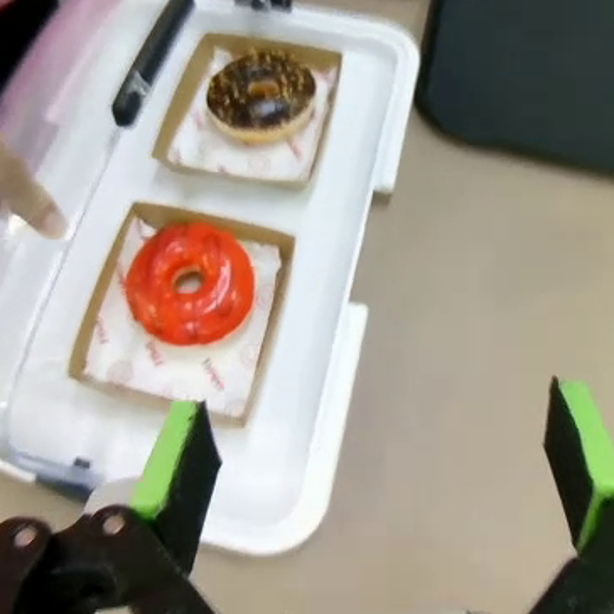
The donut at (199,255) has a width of 3.6 inches.
